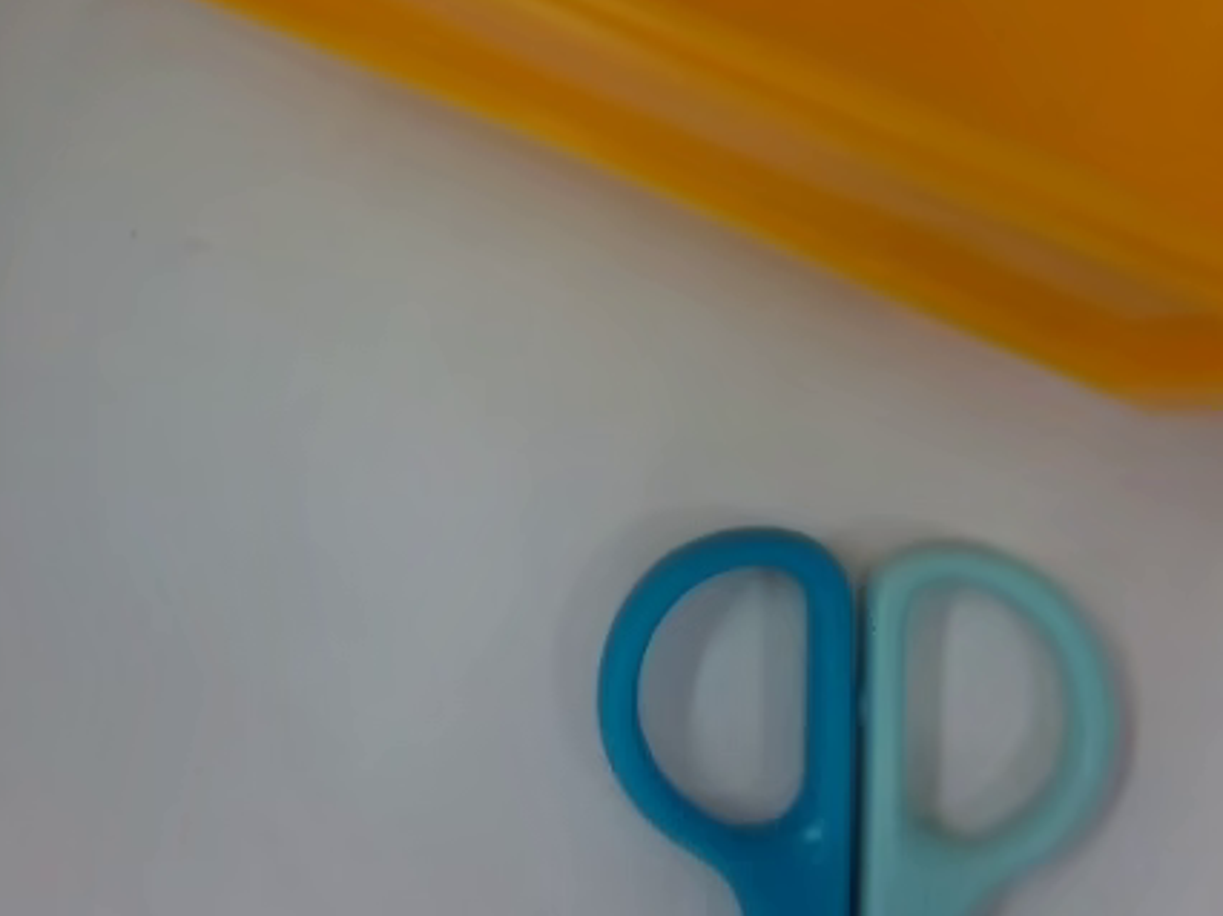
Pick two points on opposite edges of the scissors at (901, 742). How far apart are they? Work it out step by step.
Physical size ≈ 5.5 cm
Edge pixels: (604, 742), (1118, 742)
Apparent size = 1118 - 604 = 514 px
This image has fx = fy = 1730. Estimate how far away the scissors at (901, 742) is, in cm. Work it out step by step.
Depth = focal length × physical size / apparent size = 1730 × 5.5 / 514 = 18.5 cm
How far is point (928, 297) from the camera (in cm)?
16.8
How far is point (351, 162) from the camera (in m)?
0.202
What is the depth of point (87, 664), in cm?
19.6
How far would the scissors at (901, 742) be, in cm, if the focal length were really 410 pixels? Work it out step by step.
Depth = focal length × physical size / apparent size = 410 × 5.5 / 514 = 4.4 cm
